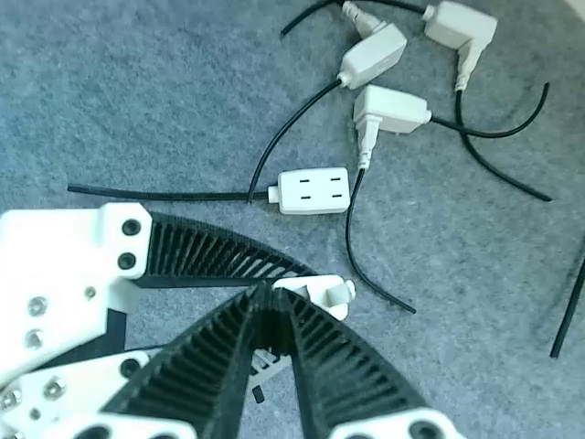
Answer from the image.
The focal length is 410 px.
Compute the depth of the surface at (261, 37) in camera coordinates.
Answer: About 31.5 cm.
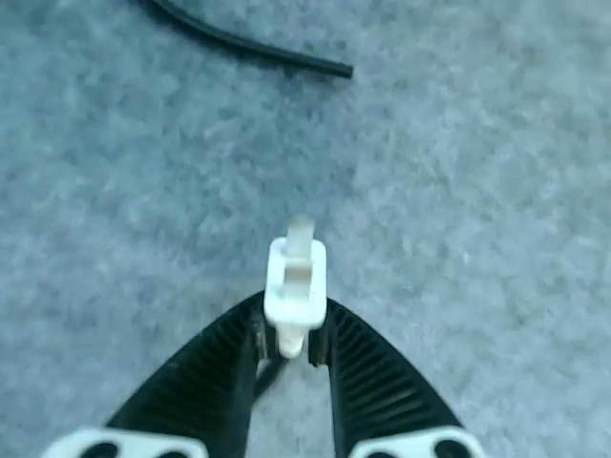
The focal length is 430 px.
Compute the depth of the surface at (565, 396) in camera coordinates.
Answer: About 17.0 cm.
